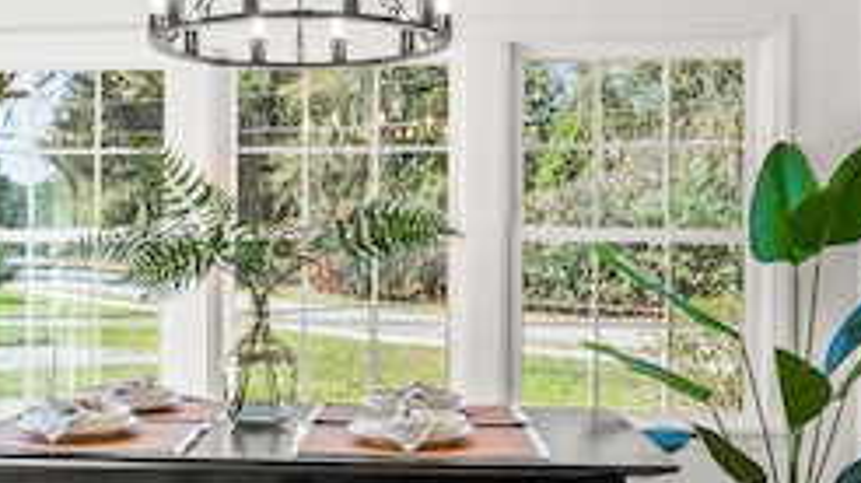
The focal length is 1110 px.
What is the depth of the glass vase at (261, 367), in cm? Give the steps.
Opposite edges: (261, 292), (261, 425)
True size ≈ 34.1 cm
Apparent size = 425 − 292 = 133 px
Distance from the camera = focal length × true size / apparent size = 1110 × 34.1 / 133 = 284.6 cm
